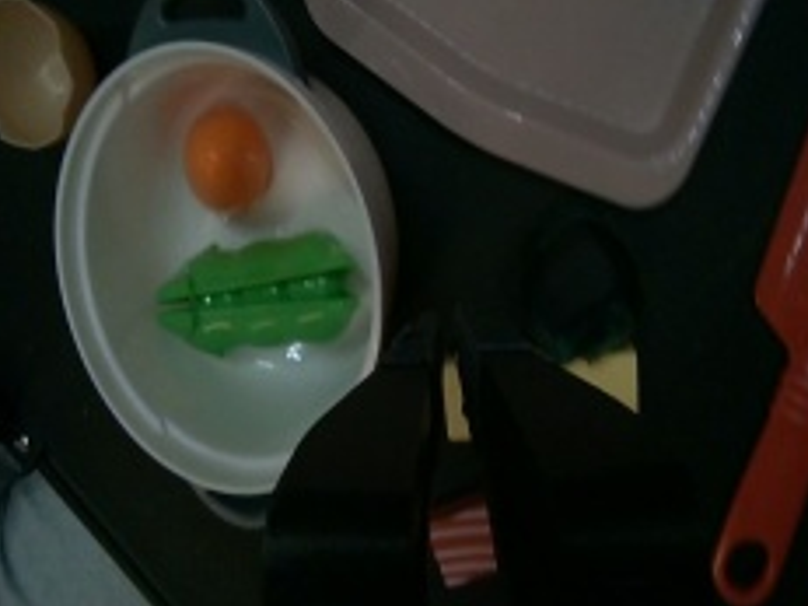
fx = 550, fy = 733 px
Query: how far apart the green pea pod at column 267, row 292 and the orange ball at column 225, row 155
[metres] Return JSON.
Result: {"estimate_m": 0.043}
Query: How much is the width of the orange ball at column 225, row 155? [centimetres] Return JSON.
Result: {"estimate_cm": 3.2}
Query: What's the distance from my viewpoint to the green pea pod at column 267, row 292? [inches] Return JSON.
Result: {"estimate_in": 8.4}
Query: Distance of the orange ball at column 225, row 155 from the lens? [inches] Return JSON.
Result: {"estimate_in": 8.3}
